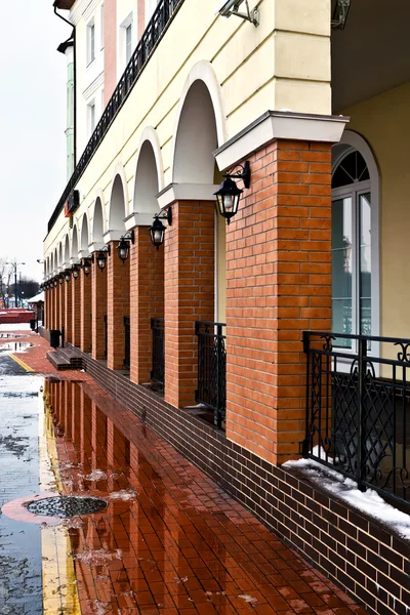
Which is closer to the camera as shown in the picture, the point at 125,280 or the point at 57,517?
the point at 57,517

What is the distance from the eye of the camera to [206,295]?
29.1 ft

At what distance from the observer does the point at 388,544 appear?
382 centimetres

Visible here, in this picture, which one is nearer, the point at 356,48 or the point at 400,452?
the point at 400,452

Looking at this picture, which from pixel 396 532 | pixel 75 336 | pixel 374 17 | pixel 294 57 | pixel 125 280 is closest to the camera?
pixel 396 532

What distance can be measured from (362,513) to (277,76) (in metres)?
3.18

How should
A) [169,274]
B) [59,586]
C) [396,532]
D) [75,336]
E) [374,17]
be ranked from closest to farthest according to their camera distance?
[396,532] → [59,586] → [374,17] → [169,274] → [75,336]

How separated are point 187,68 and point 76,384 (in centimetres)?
1006

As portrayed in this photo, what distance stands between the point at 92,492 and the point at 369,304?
184 inches

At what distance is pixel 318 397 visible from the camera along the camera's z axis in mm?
5180

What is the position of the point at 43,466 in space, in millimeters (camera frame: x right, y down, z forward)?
(-1826, 1802, 8070)

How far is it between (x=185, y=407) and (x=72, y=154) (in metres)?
25.6

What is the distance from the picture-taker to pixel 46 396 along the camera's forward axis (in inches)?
584

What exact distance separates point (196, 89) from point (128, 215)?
4293 mm

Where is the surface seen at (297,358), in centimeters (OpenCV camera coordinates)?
(70, 38, 537)

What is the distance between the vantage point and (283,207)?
211 inches

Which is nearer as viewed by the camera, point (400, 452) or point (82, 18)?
point (400, 452)

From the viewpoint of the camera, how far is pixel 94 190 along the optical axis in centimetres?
1758

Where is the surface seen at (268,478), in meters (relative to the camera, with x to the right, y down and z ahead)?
(0.49, 1.33, 5.57)

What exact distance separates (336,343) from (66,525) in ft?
18.8

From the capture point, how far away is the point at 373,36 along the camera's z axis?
7090 millimetres

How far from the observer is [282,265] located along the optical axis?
211 inches

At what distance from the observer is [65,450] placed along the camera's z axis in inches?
354
